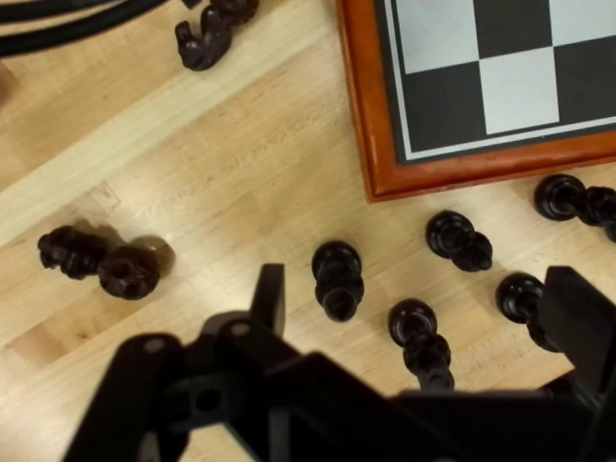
How far away from the viewer does the spot at pixel column 542, row 395 sit (cm)?
Answer:
9.4 cm
what is distance of the spot at pixel column 77, row 156 to the camera
Answer in cm.
Answer:
28.9 cm
Which is at a greater distance from the camera, the spot at pixel column 98, row 428 or the spot at pixel column 138, row 278?
Answer:
the spot at pixel column 138, row 278
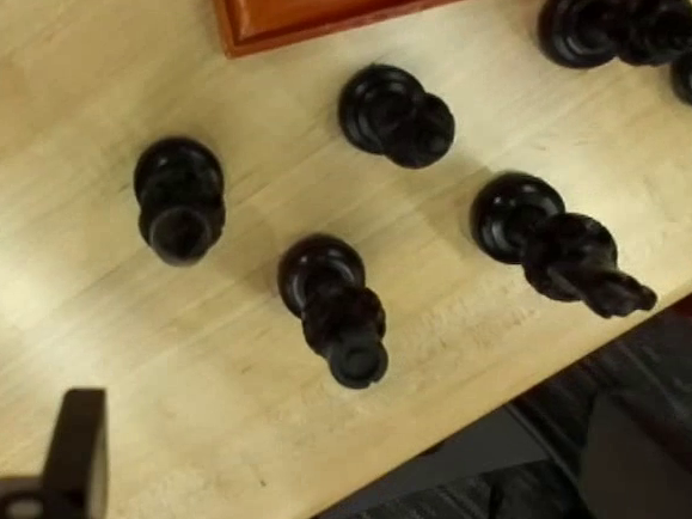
How far away from the viewer does the spot at pixel column 637, row 101 sit (cm)?
Answer:
31.8 cm
what is distance of the spot at pixel column 0, row 376 to the camera
Answer in cm.
Answer:
31.0 cm
Which is at a greater distance from the camera, the spot at pixel column 369, row 373 or the spot at pixel column 320, row 95?
Answer:
the spot at pixel column 320, row 95
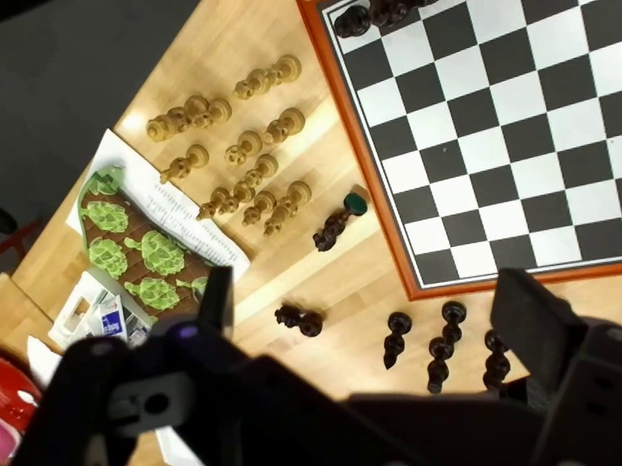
How far away from the viewer does the spot at pixel column 469, row 239 sit (cm)?
Answer:
52.9 cm
what is distance of the spot at pixel column 232, row 203 to the camera
Answer in cm.
Answer:
57.8 cm
Which is at a greater distance from the camera, the spot at pixel column 174, row 200 or the spot at pixel column 309, row 110?
Answer:
the spot at pixel column 174, row 200
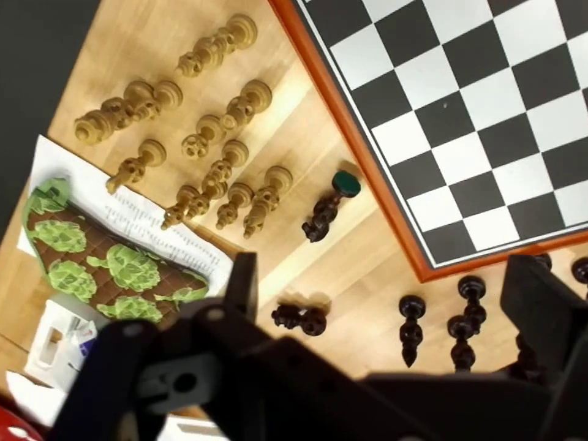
How far away from the viewer does the spot at pixel column 359, row 70 sit (cm)?
Answer:
37.5 cm
what is distance of the spot at pixel column 438, row 136 to the camera
Answer in cm.
Answer:
38.9 cm
Which is at a greater distance from the camera, the spot at pixel column 66, row 411 or the spot at pixel column 234, row 180?
Answer:
the spot at pixel column 234, row 180
